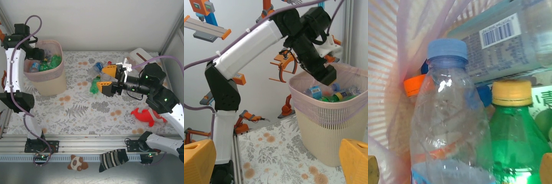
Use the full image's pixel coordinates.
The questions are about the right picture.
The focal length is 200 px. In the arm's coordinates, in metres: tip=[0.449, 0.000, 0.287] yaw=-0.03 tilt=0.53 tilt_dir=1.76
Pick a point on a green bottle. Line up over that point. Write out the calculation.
Green bottle: at (516, 143)
Spot straight below the gripper: (467, 145)
Offset right in the image ≈ 0.035 m
Offset up in the image ≈ -0.001 m
Image right, in the arm's axes = (cos(yaw), sin(yaw)) = (cos(-0.03), sin(-0.03)) = (1.000, -0.030)
Image up, in the arm's axes = (-sin(yaw), cos(yaw)) = (0.030, 1.000)
Move = offset right × image right + offset up × image up = 0.035 × (1.000, -0.030) + (-0.001) × (0.030, 1.000) = (0.035, -0.002) m
Goal = tip + move = (0.449, 0.000) + (0.035, -0.002) = (0.484, -0.002) m
Length of the move = √(0.035² + (-0.002)²) = 0.035 m
Lined up to begin with (within 0.02 m)? 0.035 ≥ 0.02, so no
